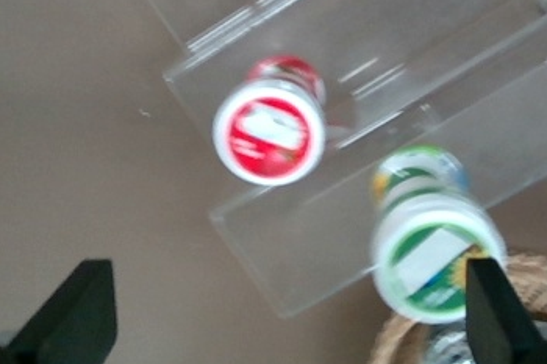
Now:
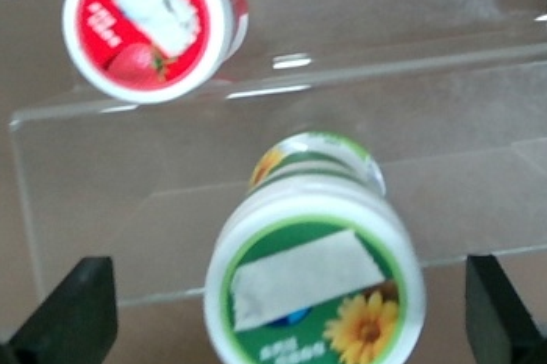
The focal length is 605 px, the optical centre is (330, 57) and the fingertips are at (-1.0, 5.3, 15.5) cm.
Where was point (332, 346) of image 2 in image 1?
[455, 286]
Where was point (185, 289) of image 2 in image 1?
[362, 272]
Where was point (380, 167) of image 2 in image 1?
[451, 152]
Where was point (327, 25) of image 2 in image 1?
[376, 60]
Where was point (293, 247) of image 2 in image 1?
[416, 247]
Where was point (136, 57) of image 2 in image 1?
[274, 158]
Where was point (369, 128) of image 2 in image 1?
[433, 131]
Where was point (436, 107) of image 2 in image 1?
[471, 100]
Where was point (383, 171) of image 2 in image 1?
[454, 152]
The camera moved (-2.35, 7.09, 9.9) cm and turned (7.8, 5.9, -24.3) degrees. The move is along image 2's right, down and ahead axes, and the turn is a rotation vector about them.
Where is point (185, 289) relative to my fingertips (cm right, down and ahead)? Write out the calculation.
Same point in image 1: (362, 272)
Lens distortion: small
With the camera's turn undone = (362, 272) rotated by (-7.8, -5.9, 24.3) degrees = (186, 350)
Disparity in y = 350 - 289 = 61 px
Pixels from centre = 350 - 57 = 293 px
Depth = (focal length * move down - pixels from centre * move ahead) / disparity = (605 * 7.09 - 293 * 9.9) / 61 = (4289.45 - 2900.7) / 61 = 1388.75 / 61 = 22.8 cm
Right of the camera: about -5.5 cm
Down from the camera: about 8.9 cm
From the fingertips = (right, down, depth) - fingertips = (-5.5, 8.9, 22.8) - (-1.0, 5.3, 15.5) = (-4.5, 3.6, 7.3) cm
Would closing now pinch that exact spot? no
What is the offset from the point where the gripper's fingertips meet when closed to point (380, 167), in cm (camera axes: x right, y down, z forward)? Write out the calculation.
Same point in image 1: (451, 152)
Lens distortion: small
With the camera's turn undone = (451, 152) rotated by (-7.8, -5.9, 24.3) degrees = (324, 265)
Disparity in y = 265 - 167 = 98 px
Pixels from centre = 265 - 57 = 208 px
Depth = (focal length * move down - pixels from centre * move ahead) / disparity = (605 * 7.09 - 208 * 9.9) / 98 = (4289.45 - 2059.2) / 98 = 2230.25 / 98 = 22.8 cm
Right of the camera = (x - centre x) * depth / focal length = (380 - 330) * 22.8 / 605 = 1.9 cm
Down from the camera = (y - centre y) * depth / focal length = (167 - 57) * 22.8 / 605 = 4.1 cm
From the fingertips = (right, down, depth) - fingertips = (1.9, 4.1, 22.8) - (-1.0, 5.3, 15.5) = (2.9, -1.2, 7.3) cm
Would closing now pinch that exact spot? no
